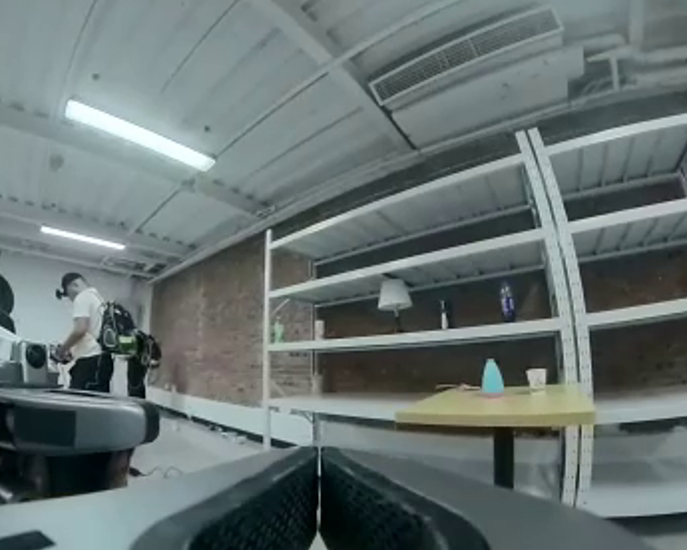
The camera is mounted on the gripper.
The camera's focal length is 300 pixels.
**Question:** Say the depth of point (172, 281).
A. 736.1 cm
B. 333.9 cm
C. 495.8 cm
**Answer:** C.

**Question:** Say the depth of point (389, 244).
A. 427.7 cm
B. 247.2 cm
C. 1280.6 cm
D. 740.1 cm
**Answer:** B.

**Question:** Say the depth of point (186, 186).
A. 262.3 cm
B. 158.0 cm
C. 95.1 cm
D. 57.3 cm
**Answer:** A.

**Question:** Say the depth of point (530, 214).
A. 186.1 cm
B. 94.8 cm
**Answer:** A.

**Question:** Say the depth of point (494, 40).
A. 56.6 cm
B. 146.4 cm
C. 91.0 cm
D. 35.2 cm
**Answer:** B.

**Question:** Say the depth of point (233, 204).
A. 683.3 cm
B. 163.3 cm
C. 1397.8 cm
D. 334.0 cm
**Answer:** D.

